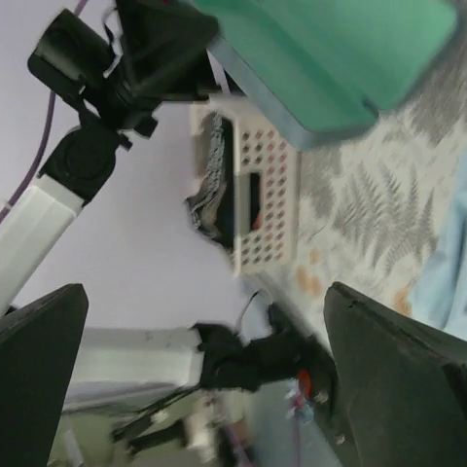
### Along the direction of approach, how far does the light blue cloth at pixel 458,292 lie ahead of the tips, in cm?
6.0 centimeters

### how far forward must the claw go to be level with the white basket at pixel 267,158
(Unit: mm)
312 millimeters

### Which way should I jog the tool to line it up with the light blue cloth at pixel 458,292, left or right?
right

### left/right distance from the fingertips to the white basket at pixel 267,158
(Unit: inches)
right 2.8 inches

